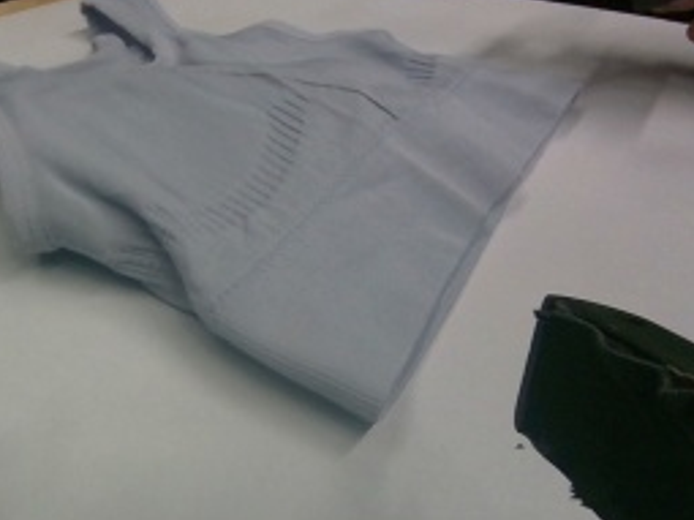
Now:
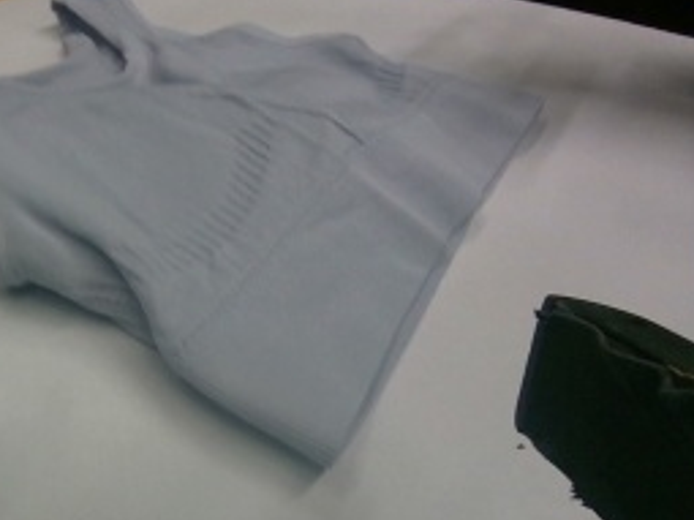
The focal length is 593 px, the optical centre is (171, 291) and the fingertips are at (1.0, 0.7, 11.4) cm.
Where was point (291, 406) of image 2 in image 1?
[332, 363]
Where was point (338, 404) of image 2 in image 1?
[381, 362]
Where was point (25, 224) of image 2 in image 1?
[58, 188]
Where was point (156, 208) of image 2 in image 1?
[188, 176]
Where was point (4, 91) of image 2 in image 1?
[36, 73]
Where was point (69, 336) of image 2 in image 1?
[101, 302]
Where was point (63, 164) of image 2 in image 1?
[96, 136]
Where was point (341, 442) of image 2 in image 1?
[387, 397]
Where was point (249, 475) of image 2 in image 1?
[289, 432]
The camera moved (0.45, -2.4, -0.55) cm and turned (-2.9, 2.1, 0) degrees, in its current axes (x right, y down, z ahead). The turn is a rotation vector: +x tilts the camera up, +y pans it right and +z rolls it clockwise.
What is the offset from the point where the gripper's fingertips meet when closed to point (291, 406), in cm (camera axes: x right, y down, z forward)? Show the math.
Match in image 1: (332, 363)
Lens distortion: small
Without the rotation = (332, 363) rotated by (2.9, -2.1, 0) degrees = (308, 332)
Disparity in y = 332 - 406 = -74 px
Pixels from centre = 332 - 291 = 41 px
Depth = (focal length * move down - pixels from centre * move ahead) / disparity = (593 * (-2.4) - 41 * (-0.55)) / (-74) = (-1423.2 - (-22.55)) / (-74) = -1400.65 / (-74) = 18.9 cm
Right of the camera = (x - centre x) * depth / focal length = (291 - 171) * 18.9 / 593 = 3.8 cm
Down from the camera = (y - centre y) * depth / focal length = (406 - 291) * 18.9 / 593 = 3.7 cm
Offset = (right, down, depth) - fingertips = (3.8, 3.7, 18.9) - (1.0, 0.7, 11.4) = (2.8, 3.0, 7.5) cm
Between the fingers? no
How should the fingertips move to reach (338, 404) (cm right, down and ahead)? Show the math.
Match in image 1: (381, 362)
Lens distortion: small
Without the rotation = (381, 362) rotated by (2.9, -2.1, 0) degrees = (356, 331)
Disparity in y = 331 - 404 = -73 px
Pixels from centre = 331 - 291 = 40 px
Depth = (focal length * move down - pixels from centre * move ahead) / disparity = (593 * (-2.4) - 40 * (-0.55)) / (-73) = (-1423.2 - (-22)) / (-73) = -1401.2 / (-73) = 19.2 cm
Right of the camera = (x - centre x) * depth / focal length = (338 - 171) * 19.2 / 593 = 5.4 cm
Down from the camera = (y - centre y) * depth / focal length = (404 - 291) * 19.2 / 593 = 3.7 cm
Offset = (right, down, depth) - fingertips = (5.4, 3.7, 19.2) - (1.0, 0.7, 11.4) = (4.4, 3.0, 7.8) cm
Between the fingers? no
